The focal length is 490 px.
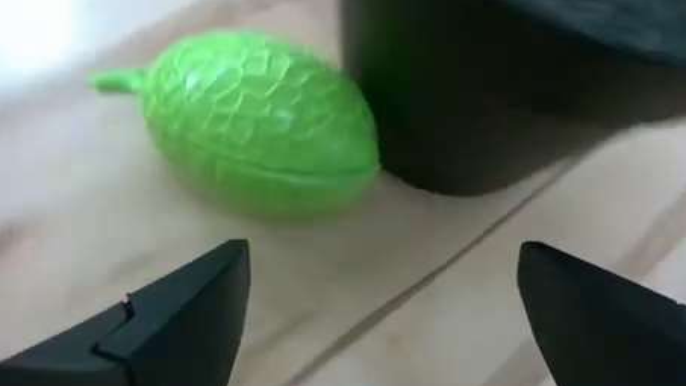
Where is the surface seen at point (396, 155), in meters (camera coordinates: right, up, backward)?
(0.018, 0.013, -0.166)

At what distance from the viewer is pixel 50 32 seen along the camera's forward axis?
0.182 m

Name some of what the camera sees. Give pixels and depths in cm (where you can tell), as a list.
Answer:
- green toy fruit (258, 126): 13.9 cm
- black plant pot (550, 35)

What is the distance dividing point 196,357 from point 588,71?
0.086 meters

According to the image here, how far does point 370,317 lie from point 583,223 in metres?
0.096

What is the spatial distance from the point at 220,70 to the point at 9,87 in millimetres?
85

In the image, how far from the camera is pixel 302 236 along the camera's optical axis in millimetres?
167

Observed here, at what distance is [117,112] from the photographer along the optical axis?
173mm

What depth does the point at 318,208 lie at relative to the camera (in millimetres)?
150

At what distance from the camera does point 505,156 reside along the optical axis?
139 millimetres

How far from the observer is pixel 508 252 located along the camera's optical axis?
17.9cm

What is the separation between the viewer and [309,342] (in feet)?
0.499

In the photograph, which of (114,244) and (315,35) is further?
(315,35)

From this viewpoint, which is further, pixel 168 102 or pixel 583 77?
pixel 168 102

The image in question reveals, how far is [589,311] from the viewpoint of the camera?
8.1 centimetres

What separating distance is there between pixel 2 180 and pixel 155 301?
11.5 centimetres

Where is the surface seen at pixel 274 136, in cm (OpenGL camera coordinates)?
(-1.9, 1.6, -13.9)

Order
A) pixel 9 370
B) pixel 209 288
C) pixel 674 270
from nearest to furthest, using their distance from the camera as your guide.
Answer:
pixel 9 370 → pixel 209 288 → pixel 674 270
